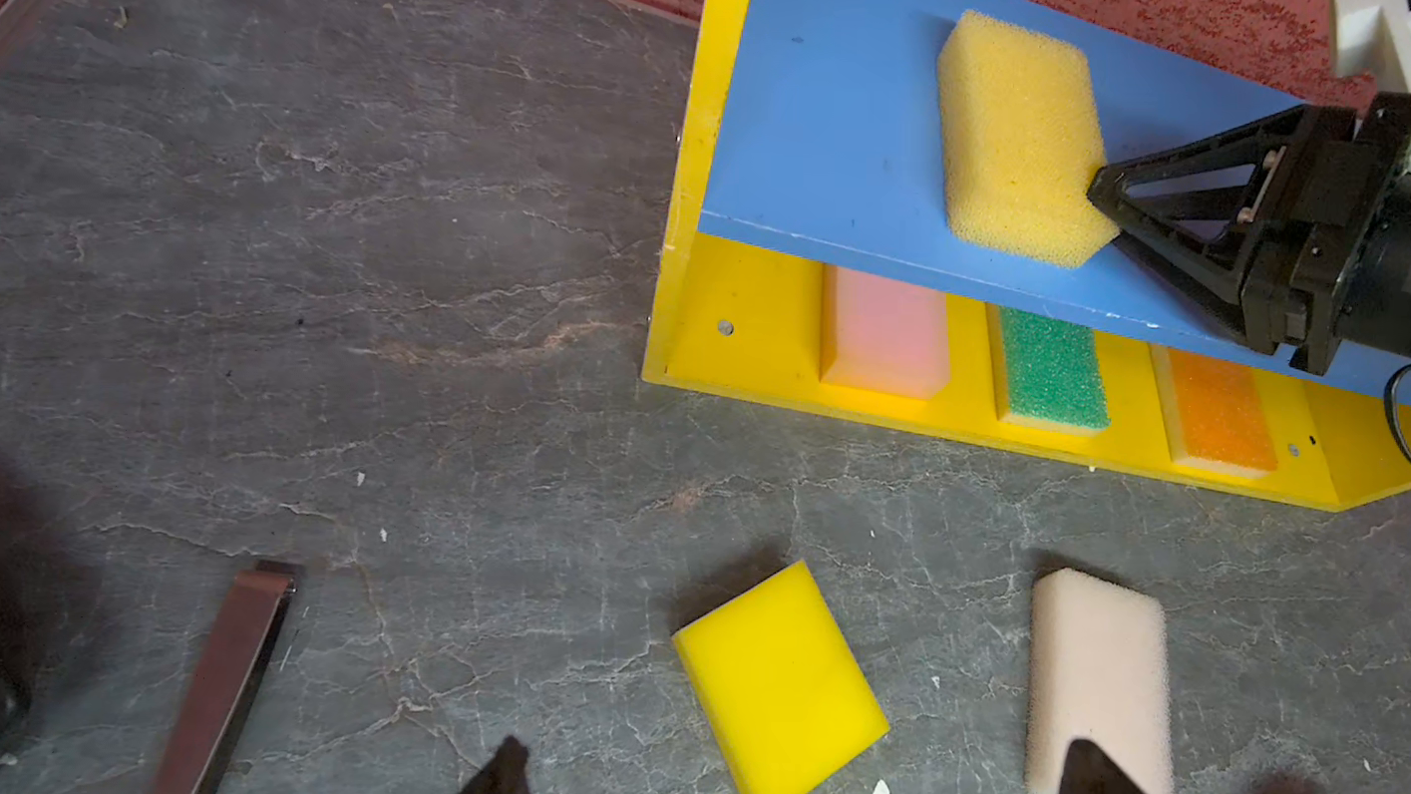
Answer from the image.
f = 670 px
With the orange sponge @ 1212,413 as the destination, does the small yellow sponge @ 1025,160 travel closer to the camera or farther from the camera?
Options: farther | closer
farther
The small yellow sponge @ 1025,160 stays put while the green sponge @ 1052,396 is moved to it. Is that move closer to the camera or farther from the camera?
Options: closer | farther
closer
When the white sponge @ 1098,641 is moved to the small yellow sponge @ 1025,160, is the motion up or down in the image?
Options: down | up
up
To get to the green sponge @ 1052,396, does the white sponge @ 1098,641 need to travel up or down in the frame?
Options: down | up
up
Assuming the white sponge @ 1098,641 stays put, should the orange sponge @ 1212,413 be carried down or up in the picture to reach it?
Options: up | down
down
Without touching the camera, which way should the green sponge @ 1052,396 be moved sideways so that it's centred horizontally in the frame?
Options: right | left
left
